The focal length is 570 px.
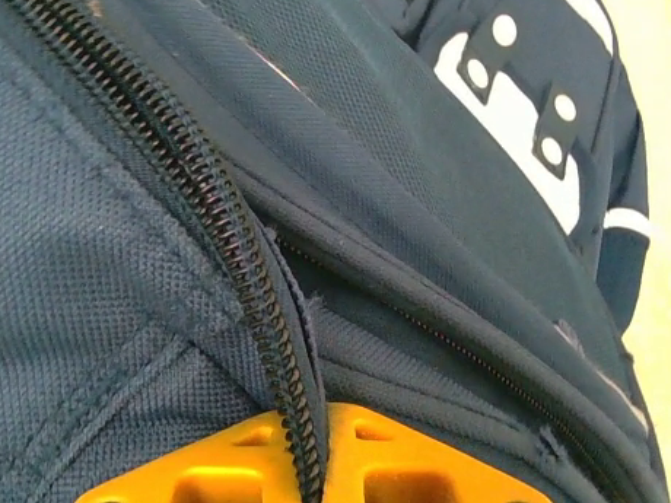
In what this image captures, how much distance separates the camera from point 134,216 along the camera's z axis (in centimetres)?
7.6

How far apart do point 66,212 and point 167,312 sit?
0.064ft

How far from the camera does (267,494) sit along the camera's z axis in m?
0.067

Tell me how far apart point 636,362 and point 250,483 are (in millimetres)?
410

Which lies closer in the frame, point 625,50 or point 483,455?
point 483,455

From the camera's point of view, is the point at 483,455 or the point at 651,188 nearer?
the point at 483,455

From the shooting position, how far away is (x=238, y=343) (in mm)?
83

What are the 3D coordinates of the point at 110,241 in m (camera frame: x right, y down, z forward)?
(-0.030, -0.001, 0.076)

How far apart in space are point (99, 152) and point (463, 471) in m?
0.062

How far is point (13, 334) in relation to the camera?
0.077m

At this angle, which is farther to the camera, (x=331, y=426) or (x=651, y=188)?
(x=651, y=188)

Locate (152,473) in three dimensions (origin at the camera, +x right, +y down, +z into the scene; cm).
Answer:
(-2.2, 2.7, 7.0)

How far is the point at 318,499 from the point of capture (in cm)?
7.0

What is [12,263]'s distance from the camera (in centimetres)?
7.4

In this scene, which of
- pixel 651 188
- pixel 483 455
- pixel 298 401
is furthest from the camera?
pixel 651 188

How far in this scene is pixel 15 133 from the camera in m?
0.074

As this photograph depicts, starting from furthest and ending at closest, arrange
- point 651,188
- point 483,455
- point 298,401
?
1. point 651,188
2. point 483,455
3. point 298,401

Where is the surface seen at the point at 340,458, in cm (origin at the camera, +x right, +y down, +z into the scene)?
(0.1, 2.7, 7.4)

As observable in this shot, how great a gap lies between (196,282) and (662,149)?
1.525 ft

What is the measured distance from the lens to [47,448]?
7.9 cm

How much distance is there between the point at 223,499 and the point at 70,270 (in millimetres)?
36

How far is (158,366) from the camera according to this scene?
0.082 meters
